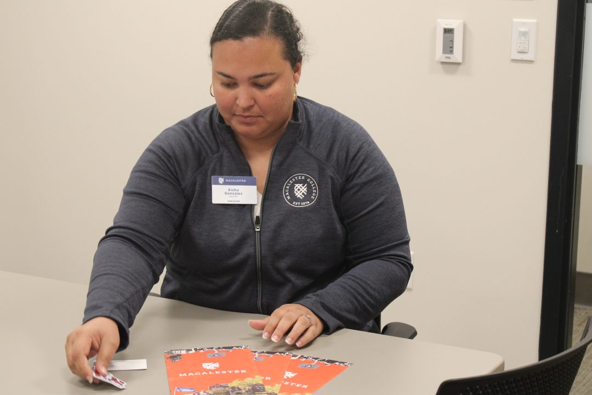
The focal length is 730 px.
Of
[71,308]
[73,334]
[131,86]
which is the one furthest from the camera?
[131,86]

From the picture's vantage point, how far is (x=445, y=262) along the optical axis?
9.17 ft

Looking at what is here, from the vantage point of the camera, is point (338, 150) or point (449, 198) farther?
point (449, 198)

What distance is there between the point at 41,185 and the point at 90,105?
536 mm

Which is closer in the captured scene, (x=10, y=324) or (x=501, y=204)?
(x=10, y=324)

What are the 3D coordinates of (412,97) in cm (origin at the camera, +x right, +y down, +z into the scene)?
(44, -37, 274)

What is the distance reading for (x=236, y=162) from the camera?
174 cm

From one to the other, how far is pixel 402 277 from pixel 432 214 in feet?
3.72

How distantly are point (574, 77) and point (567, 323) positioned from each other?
0.90m

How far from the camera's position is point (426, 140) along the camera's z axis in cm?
275

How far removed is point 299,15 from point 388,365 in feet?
6.04

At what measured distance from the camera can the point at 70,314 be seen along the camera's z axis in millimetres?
1662

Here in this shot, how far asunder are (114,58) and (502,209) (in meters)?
1.85

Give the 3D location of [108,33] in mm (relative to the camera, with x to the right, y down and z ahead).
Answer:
(-859, -749, 3325)

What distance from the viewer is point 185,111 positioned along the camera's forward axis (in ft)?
10.5

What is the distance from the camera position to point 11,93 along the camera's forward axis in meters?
3.64

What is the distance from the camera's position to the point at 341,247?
1.75 metres

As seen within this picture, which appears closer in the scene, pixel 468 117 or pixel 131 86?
pixel 468 117

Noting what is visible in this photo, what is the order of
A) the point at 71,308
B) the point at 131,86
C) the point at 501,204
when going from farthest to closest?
1. the point at 131,86
2. the point at 501,204
3. the point at 71,308

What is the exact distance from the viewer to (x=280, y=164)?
1729 mm

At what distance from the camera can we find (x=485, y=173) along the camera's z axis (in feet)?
8.75

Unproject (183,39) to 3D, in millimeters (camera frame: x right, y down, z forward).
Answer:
(-489, -687, 3155)

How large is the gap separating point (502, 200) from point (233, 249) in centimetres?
132
